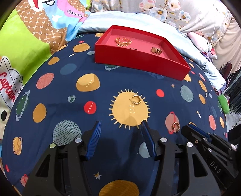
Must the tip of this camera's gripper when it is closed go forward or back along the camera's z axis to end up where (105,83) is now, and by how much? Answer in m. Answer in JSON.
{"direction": "forward", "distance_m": 0.040}

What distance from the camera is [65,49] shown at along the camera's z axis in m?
0.235

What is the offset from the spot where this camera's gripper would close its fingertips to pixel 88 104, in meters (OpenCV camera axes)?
(-0.050, -0.024, 0.009)

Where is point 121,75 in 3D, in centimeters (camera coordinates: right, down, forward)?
(0.2, -4.7, 18.9)

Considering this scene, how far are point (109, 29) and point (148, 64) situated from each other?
203mm

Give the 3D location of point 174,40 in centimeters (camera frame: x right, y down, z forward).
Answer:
(32.4, -34.9, 41.2)

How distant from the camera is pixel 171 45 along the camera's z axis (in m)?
0.269

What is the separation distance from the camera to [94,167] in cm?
9.2

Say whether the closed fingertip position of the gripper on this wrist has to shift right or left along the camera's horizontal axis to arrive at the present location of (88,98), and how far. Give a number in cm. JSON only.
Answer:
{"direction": "left", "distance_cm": 5.3}

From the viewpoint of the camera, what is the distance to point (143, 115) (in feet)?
0.485

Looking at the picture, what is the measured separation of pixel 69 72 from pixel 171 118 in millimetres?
228

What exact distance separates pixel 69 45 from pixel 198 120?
0.449 metres

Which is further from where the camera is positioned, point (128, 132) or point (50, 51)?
point (50, 51)

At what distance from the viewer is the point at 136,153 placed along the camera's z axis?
0.112m

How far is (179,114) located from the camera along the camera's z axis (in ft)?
0.526

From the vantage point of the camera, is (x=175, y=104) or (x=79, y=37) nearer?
(x=175, y=104)

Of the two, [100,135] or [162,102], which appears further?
[162,102]

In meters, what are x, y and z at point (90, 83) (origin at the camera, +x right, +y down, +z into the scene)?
(-0.056, -0.027, 0.165)

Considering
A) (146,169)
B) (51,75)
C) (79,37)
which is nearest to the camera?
(146,169)

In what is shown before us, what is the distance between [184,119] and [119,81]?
15.7 cm

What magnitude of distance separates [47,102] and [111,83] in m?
0.126

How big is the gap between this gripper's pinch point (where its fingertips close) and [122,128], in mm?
10

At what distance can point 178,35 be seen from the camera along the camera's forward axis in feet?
2.247

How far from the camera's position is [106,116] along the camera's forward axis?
136mm

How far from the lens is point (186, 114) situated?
0.164 metres

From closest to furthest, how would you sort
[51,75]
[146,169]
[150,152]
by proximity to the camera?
[150,152]
[146,169]
[51,75]

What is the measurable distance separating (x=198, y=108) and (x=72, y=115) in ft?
0.925
